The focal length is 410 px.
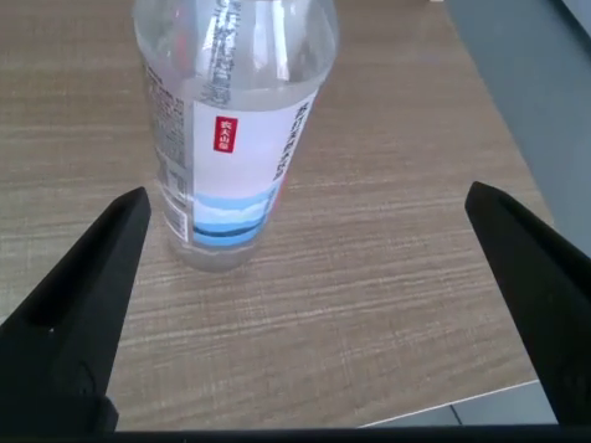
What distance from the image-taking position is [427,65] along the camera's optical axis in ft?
1.162

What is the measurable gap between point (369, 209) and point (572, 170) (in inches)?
62.98

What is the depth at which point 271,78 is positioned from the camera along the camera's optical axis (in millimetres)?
98

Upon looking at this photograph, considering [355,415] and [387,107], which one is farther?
[387,107]

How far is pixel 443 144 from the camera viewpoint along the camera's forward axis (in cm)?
32.0

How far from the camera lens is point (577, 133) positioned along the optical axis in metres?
1.615

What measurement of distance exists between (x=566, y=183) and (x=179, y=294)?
1664 mm

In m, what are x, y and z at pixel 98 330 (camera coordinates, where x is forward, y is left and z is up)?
(0.081, 0.040, -0.022)

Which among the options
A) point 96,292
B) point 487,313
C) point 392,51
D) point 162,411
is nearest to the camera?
point 96,292

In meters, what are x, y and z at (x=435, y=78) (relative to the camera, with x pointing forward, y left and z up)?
(0.349, -0.119, 0.122)

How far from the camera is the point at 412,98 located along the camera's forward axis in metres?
0.333

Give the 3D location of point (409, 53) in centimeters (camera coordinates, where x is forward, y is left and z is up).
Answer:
(35.5, -9.9, 14.7)

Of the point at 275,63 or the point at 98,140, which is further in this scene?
the point at 98,140

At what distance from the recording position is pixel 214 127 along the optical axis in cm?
10.7

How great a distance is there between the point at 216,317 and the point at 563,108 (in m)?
1.877

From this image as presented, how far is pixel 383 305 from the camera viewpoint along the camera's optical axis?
25.5 centimetres

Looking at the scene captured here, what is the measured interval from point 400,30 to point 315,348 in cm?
28.9

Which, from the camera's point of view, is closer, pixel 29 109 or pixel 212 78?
pixel 212 78

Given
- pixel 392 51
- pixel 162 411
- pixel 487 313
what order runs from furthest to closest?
pixel 392 51 > pixel 487 313 > pixel 162 411

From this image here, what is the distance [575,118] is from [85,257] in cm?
198.5

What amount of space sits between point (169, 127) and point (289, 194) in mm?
158

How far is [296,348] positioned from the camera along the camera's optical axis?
23.2 cm

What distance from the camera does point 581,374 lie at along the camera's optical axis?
78 millimetres
